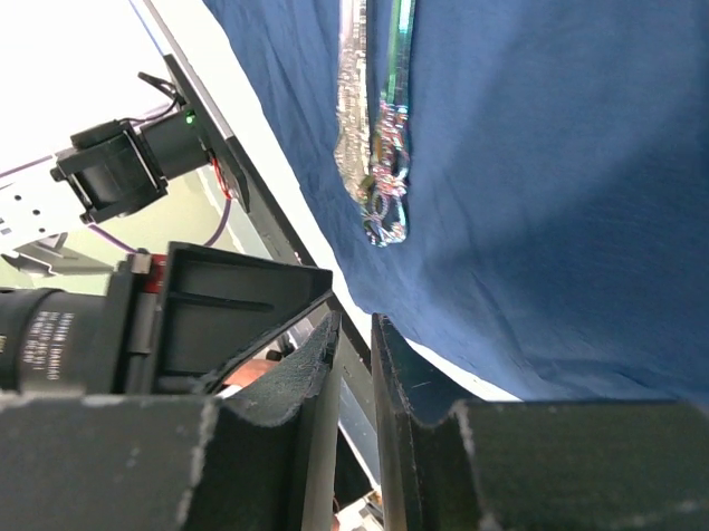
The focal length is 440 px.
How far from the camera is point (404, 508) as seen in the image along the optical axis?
0.063 meters

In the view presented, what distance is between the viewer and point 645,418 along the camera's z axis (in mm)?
32

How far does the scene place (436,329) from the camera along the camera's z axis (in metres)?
0.172

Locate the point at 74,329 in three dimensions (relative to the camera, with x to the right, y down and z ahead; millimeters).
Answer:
(-125, 29, 195)

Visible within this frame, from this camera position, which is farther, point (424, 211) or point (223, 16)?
point (223, 16)

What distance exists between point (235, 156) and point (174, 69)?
0.150 metres

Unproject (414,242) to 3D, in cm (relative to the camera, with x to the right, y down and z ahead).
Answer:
(2.1, -0.8, 15.2)

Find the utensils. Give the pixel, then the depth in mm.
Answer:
[377, 165], 142 mm

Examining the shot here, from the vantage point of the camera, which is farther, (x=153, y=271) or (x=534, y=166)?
(x=153, y=271)

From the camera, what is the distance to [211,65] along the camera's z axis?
33.4 cm

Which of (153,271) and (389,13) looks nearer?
(389,13)

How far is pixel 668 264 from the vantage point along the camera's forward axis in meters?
0.071

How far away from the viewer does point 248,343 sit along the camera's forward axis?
0.682 feet

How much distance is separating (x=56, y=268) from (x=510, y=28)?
36.11 inches

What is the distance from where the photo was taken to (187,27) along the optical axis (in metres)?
0.345

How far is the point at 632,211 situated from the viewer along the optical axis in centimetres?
7.2

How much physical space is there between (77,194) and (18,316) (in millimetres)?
275

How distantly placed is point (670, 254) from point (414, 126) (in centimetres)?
6.9
